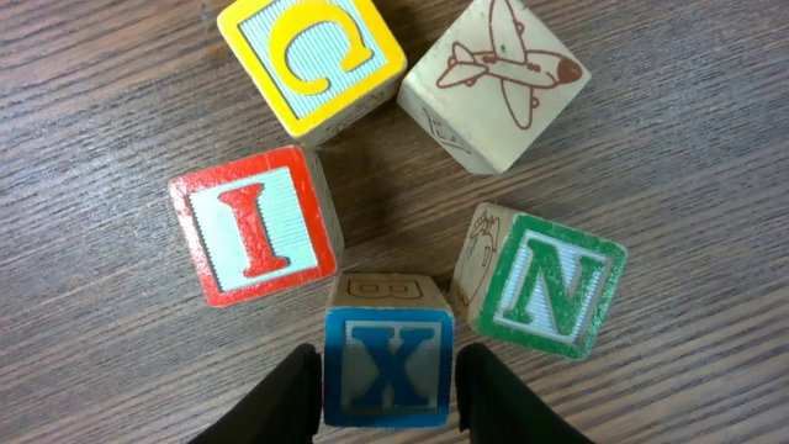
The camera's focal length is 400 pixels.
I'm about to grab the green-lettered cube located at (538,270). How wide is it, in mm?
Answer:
~40 mm.
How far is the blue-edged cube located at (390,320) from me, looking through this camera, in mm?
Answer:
~89 mm.
